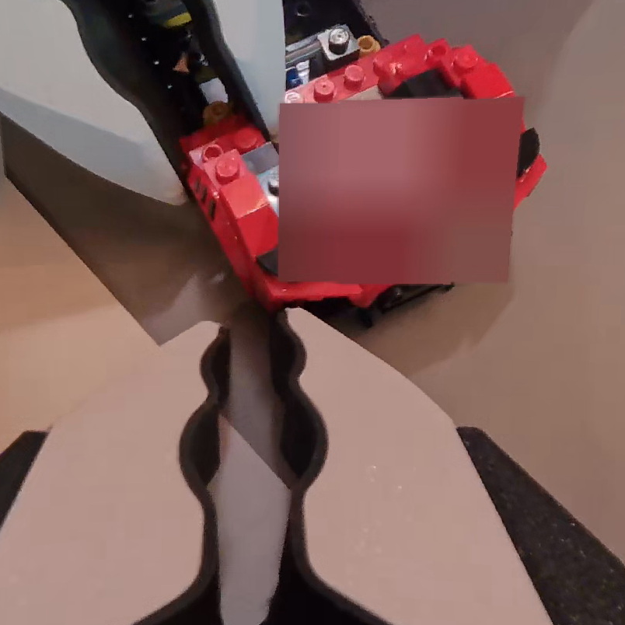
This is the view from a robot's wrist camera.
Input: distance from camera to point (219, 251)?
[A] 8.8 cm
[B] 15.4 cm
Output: B
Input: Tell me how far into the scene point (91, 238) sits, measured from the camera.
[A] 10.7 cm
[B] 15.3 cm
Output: B
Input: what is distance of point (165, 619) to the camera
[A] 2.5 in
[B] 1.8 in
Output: A
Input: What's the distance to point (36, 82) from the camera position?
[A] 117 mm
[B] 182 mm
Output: A
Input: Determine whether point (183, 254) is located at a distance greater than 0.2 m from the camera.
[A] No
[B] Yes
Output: A
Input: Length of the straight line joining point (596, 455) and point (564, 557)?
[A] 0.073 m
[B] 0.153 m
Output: A
